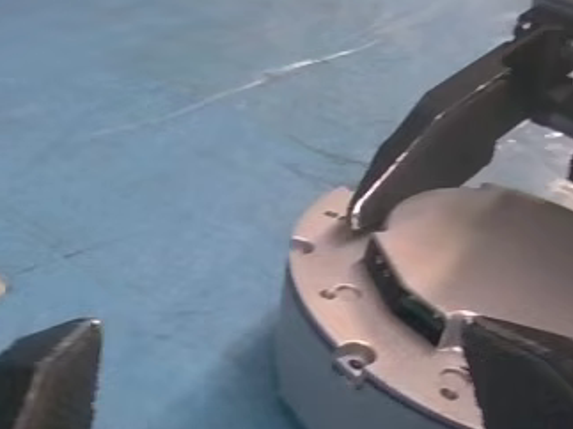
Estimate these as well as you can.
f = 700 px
### I want to know how far pixel (307, 261) is from the camera. [inches] Just the number.
6.1

### Please report the distance between the lens and the motor housing at (382, 419). [inches] Just the number.
5.1

### Is pixel (47, 77) less than 5 in from the camera?
No.

### How much further from the camera does pixel (13, 36) appear to be than pixel (371, 245)? [inches] Just the number.
6.1

### Work out whether pixel (309, 284) or pixel (211, 289) is the more distant one.
pixel (211, 289)

